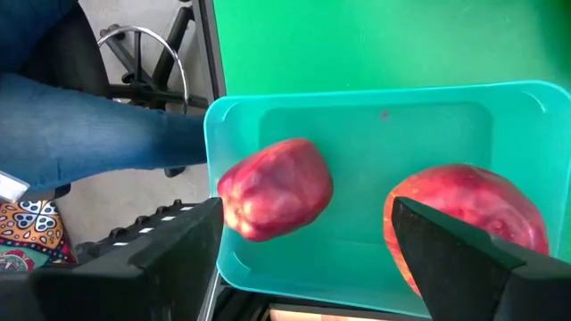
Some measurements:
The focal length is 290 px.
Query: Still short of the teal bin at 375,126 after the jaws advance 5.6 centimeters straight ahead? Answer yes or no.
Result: yes
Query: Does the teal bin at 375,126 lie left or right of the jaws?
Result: right
